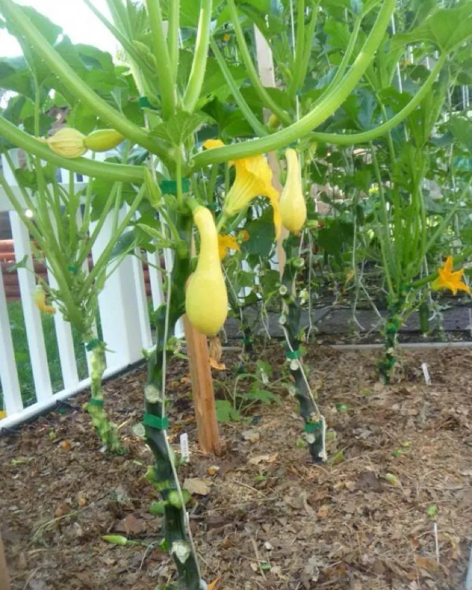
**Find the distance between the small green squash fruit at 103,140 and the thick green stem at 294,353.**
Around 2.6 feet

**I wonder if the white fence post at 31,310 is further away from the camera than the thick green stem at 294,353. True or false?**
True

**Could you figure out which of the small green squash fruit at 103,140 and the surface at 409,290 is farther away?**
The surface at 409,290

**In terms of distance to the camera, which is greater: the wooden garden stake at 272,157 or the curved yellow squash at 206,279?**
The wooden garden stake

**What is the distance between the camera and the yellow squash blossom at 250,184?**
Around 4.5 feet

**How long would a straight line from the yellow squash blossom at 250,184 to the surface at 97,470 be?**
Around 3.4 feet

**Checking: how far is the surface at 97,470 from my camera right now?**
Around 6.9 feet

